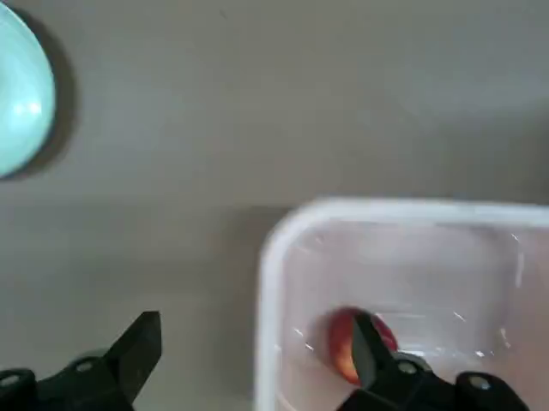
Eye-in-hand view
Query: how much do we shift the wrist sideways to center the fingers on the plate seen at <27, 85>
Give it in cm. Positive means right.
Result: -27.5
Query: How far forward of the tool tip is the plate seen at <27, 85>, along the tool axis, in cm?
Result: 23.3
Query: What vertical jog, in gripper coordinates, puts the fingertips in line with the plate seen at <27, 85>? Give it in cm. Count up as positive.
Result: 16.3
